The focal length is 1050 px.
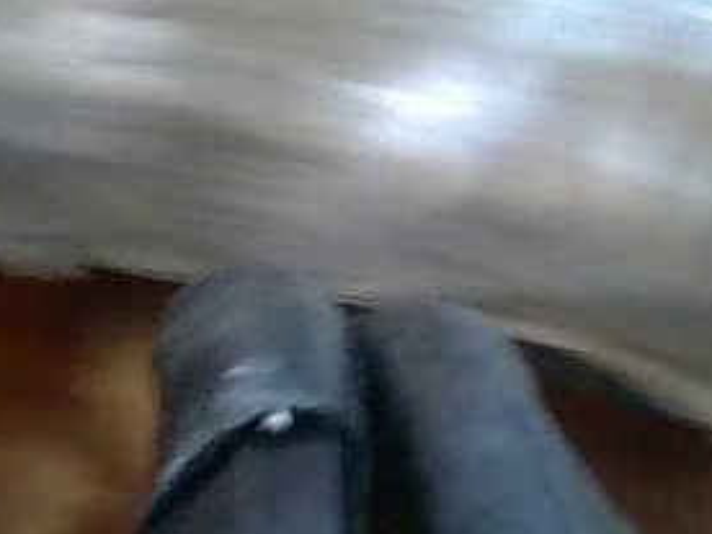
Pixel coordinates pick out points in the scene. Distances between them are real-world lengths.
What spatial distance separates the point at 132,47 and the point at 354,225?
8.9cm

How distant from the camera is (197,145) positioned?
1.049 ft

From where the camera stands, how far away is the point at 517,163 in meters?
0.299

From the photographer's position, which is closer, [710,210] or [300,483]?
[300,483]

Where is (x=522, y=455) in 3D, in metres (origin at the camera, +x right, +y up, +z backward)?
(0.011, -0.012, -0.067)

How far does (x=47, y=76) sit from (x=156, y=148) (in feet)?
0.130

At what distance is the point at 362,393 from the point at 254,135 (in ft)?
0.780

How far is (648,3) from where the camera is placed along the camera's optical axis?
0.895ft

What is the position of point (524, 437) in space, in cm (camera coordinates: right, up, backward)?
(1.1, -1.1, -6.9)

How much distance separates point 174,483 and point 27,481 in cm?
79.2

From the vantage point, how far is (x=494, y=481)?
65 mm

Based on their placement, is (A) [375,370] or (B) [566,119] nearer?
(A) [375,370]

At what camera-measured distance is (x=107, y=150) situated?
1.076 ft

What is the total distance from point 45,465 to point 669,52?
66.0 cm

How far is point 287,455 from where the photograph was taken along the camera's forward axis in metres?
0.067

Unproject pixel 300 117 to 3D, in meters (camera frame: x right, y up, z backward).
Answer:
(-0.017, 0.043, -0.301)

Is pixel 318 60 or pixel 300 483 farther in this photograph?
pixel 318 60

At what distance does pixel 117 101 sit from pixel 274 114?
0.160 ft

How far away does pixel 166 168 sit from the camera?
1.094ft

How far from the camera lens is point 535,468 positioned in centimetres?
6.6

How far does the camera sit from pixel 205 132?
31.3 cm
